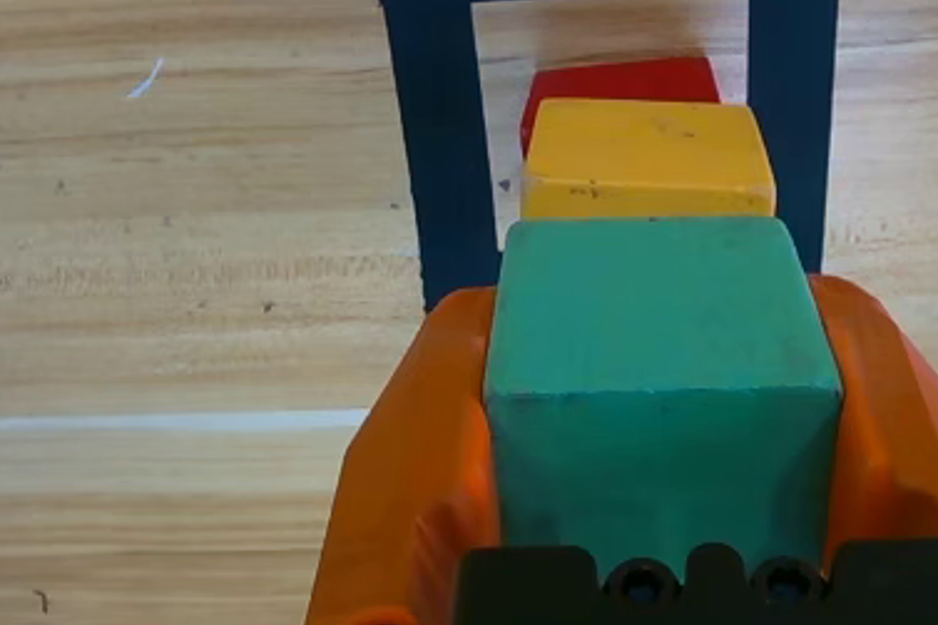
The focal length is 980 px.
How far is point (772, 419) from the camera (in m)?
0.11
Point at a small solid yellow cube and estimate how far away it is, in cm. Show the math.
Location: (608, 158)
Endpoints: (528, 159), (767, 159)
Size in the image = 767 - 528 = 239 px
Actual size ≈ 4.0 cm
Depth = focal length * actual size / size in the image = 980 * 4.0 / 239 = 16.4 cm
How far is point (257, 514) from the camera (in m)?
0.29
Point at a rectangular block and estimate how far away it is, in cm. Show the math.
Location: (665, 392)
Endpoints: (486, 395), (839, 395)
Size in the image = 839 - 486 = 353 px
Actual size ≈ 4.0 cm
Depth = focal length * actual size / size in the image = 980 * 4.0 / 353 = 11.1 cm
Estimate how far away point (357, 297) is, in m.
0.26
